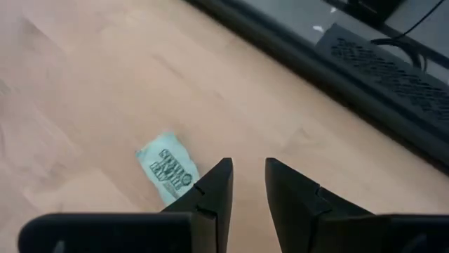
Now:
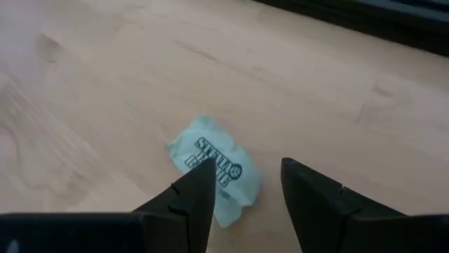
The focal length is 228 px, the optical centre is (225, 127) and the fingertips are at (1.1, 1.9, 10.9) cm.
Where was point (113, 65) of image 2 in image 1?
[94, 66]
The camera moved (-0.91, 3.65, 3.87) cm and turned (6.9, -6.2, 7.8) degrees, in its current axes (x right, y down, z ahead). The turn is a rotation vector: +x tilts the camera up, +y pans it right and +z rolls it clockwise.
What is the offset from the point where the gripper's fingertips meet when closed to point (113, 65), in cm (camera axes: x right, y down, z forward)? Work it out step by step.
Same point in image 1: (94, 66)
Lens distortion: small
Corrected for the turn = (94, 66) rotated by (-6.9, 6.2, -7.8) degrees = (122, 112)
Disparity in y = 112 - 65 = 47 px
Pixels from centre = 112 - 127 = -15 px
Depth = (focal length * move down - pixels from centre * move ahead) / disparity = (228 * 3.65 - (-15) * 3.87) / 47 = (832.2 - (-58.05)) / 47 = 890.25 / 47 = 18.9 cm
Right of the camera = (x - centre x) * depth / focal length = (113 - 225) * 18.9 / 228 = -9.3 cm
Down from the camera = (y - centre y) * depth / focal length = (65 - 127) * 18.9 / 228 = -5.1 cm
From the fingertips = (right, down, depth) - fingertips = (-9.3, -5.1, 18.9) - (1.1, 1.9, 10.9) = (-10.4, -7.0, 8.0) cm
Between the fingers? no
